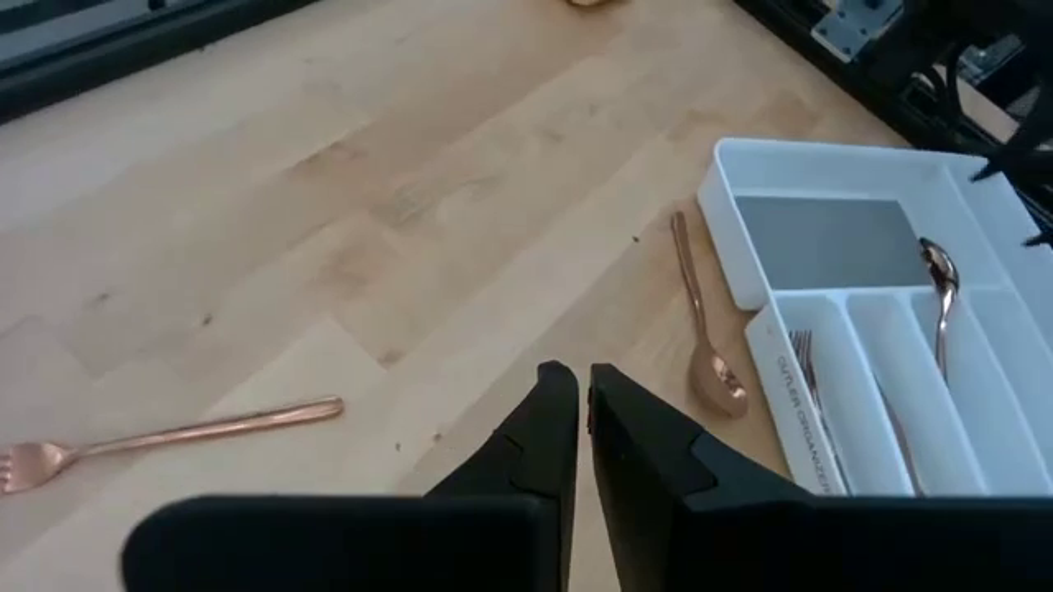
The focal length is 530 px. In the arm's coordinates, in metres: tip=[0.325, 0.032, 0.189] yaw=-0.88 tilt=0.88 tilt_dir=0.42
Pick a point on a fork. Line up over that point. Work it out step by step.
Fork: pixel (165, 436)
Going straight down, the gripper lands at: (438, 506)
Gap right in the image: about -0.133 m
Gap up in the image: about 0.027 m
Image right, in the arm's axes = (cos(yaw), sin(yaw)) = (cos(-0.88), sin(-0.88)) = (0.637, -0.771)
Image up, in the arm's axes = (-sin(yaw), cos(yaw)) = (0.771, 0.637)
Move = gap right * image right + gap up * image up = -0.133 * (0.637, -0.771) + 0.027 * (0.771, 0.637) = (-0.064, 0.120) m
Target = tip + move = (0.325, 0.032) + (-0.064, 0.120) = (0.261, 0.152) m
Distance to move = sqrt((-0.064)^2 + 0.120^2) = 0.136 m
Lined up before moving (within 0.02 m)? 0.136 >= 0.02, so no
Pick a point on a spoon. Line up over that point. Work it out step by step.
Spoon: pixel (705, 329)
Going straight down, the gripper lands at: (438, 506)
Gap right in the image: about 0.174 m
Gap up in the image: about 0.121 m
Image right, in the arm's axes = (cos(yaw), sin(yaw)) = (cos(-0.88), sin(-0.88)) = (0.637, -0.771)
Image up, in the arm's axes = (-sin(yaw), cos(yaw)) = (0.771, 0.637)
Move = gap right * image right + gap up * image up = 0.174 * (0.637, -0.771) + 0.121 * (0.771, 0.637) = (0.204, -0.057) m
Target = tip + move = (0.325, 0.032) + (0.204, -0.057) = (0.529, -0.025) m
Distance to move = sqrt(0.204^2 + (-0.057)^2) = 0.212 m
Lined up before moving (within 0.02 m)? 0.212 >= 0.02, so no
